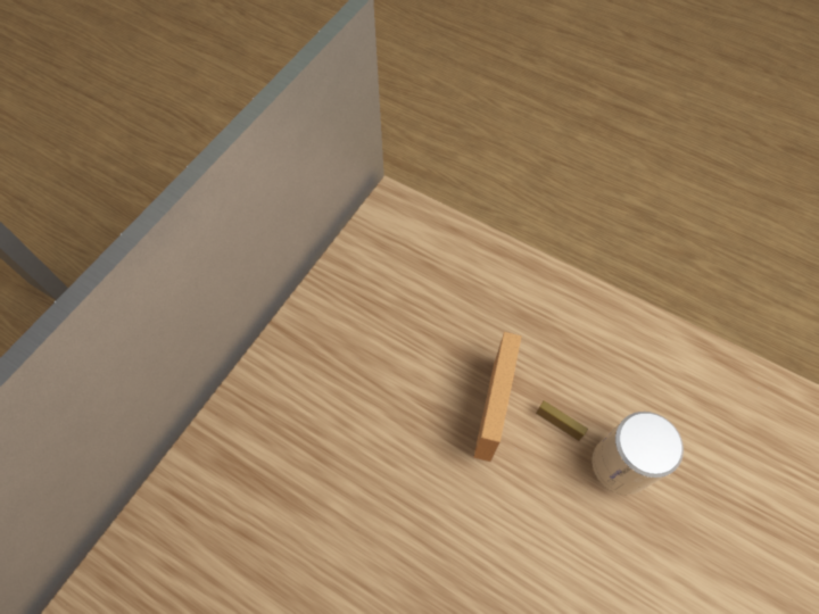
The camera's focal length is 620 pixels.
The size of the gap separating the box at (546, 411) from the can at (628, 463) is 21 mm.
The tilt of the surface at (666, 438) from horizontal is 0°.
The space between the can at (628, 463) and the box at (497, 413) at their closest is 122 mm.
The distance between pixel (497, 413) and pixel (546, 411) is 102 mm.
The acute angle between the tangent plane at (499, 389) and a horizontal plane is 0°.
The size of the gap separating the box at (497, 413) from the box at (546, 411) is 44 mm.
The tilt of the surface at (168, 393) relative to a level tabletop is 90°.
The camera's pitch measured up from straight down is 27°.
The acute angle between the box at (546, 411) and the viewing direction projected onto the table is 54°.
